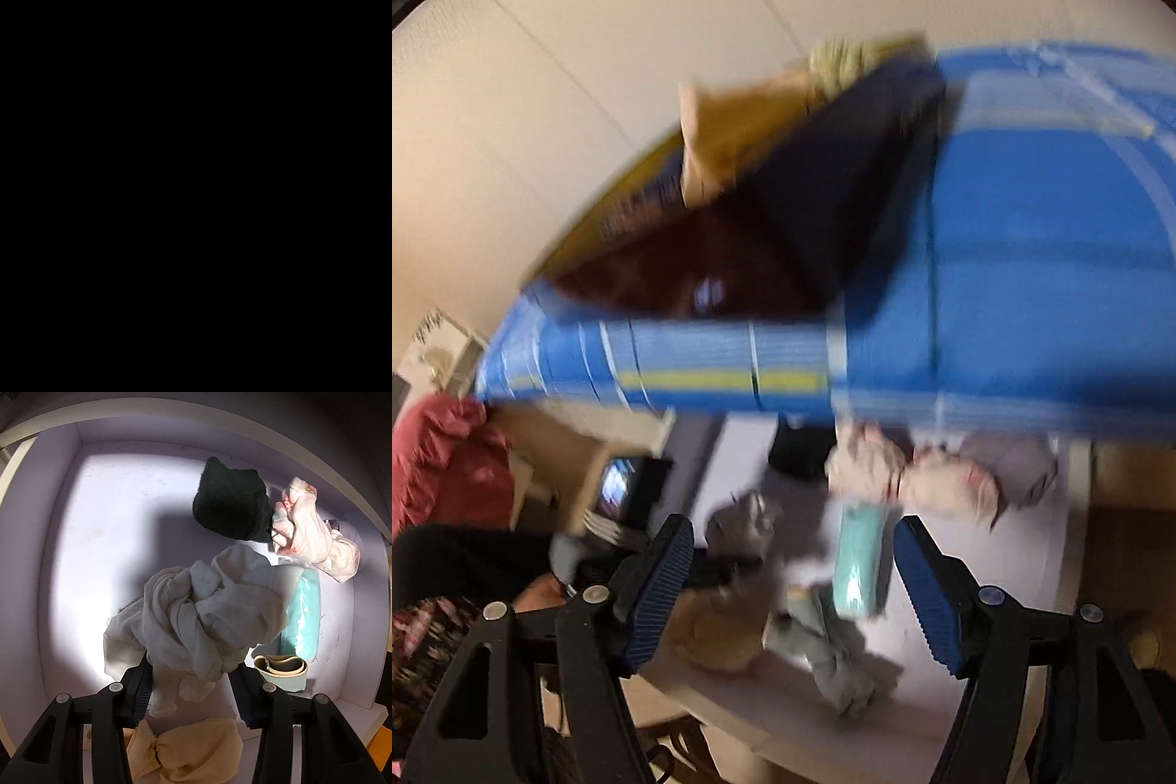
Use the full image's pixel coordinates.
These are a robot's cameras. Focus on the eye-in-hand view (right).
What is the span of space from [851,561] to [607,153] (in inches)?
33.95

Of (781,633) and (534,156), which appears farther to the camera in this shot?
(534,156)

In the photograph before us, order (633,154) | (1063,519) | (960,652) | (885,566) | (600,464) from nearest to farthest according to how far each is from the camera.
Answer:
(960,652)
(1063,519)
(885,566)
(633,154)
(600,464)

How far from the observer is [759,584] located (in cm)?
37.3

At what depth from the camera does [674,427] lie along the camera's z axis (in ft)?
1.478

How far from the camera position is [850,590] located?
0.990 feet

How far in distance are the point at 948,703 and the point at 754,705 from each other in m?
0.179

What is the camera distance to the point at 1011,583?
0.241m

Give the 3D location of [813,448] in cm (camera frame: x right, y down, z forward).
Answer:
(3.2, 6.1, 39.2)

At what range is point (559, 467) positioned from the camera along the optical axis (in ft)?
3.215

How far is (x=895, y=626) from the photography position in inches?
11.36

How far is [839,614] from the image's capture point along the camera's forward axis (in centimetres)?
30.1

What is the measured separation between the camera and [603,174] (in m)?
0.667

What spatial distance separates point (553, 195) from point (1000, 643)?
3.673 feet

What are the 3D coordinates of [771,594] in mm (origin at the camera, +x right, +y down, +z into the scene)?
(-15, 220, 361)

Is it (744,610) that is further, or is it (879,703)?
(744,610)

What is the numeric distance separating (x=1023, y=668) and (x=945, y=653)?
22mm
